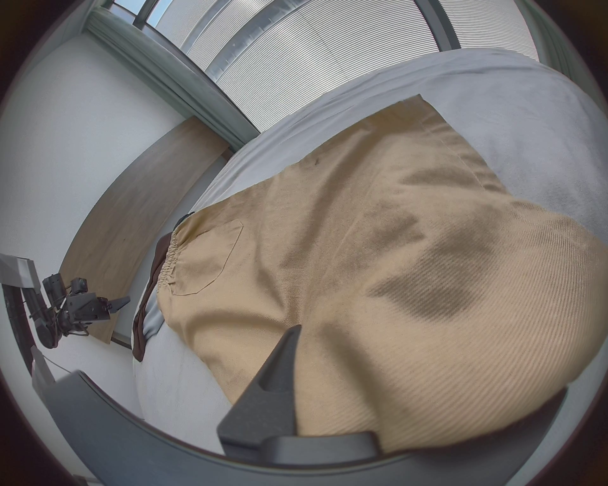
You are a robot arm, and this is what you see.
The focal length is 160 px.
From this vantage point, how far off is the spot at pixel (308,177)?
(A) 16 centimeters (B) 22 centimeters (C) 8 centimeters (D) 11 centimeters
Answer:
A
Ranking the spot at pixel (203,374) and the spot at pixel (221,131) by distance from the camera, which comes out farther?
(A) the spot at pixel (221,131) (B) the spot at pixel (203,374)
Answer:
A
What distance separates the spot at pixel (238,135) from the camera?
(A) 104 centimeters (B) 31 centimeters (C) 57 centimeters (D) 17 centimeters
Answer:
A
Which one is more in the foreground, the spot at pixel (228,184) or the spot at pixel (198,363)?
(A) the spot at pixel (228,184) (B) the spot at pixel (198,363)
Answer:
B
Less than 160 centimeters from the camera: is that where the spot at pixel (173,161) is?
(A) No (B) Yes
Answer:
B
